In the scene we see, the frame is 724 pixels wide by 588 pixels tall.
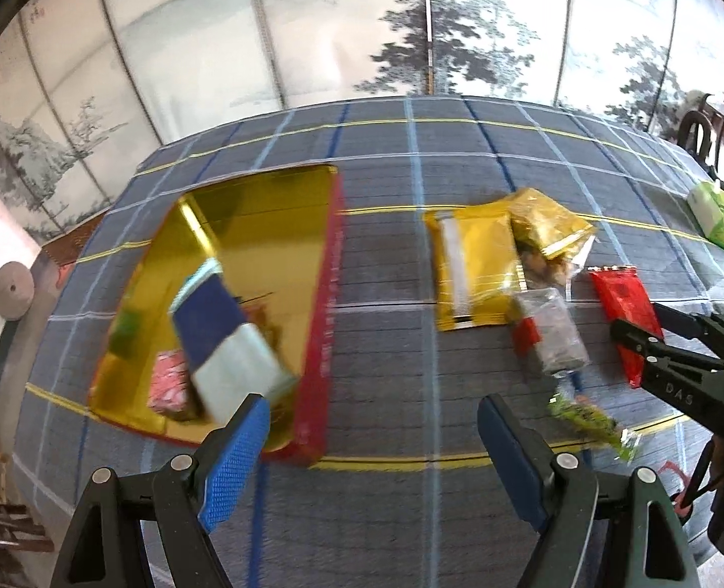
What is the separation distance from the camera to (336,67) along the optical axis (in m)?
0.80

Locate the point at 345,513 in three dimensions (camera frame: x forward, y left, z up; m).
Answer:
(0.146, 0.011, -0.125)

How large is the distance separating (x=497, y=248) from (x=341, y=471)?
0.19m

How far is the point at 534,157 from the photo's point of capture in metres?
0.33

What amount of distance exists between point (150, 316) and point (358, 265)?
0.641 feet

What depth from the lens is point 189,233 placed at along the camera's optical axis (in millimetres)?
295

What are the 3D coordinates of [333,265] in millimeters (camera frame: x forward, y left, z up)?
(220, 20, 20)

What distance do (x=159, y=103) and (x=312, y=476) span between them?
4.026 feet

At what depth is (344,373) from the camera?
0.20m

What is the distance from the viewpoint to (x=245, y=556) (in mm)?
130

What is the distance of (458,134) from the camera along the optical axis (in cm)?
37.2

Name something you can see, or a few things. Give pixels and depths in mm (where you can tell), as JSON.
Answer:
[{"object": "blue-and-white packet", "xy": [222, 334], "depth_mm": 179}, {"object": "green sweet wrapper", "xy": [588, 420], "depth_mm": 142}, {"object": "red toffee tin", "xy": [319, 324], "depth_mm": 175}, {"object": "chair backs", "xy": [720, 141]}]

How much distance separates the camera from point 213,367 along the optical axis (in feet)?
0.55

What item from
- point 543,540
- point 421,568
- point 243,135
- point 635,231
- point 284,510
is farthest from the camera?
point 243,135

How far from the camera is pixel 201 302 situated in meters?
0.20

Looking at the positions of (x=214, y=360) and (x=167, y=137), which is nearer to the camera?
(x=214, y=360)

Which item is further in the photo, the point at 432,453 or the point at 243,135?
the point at 243,135

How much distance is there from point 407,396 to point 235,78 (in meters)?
1.09
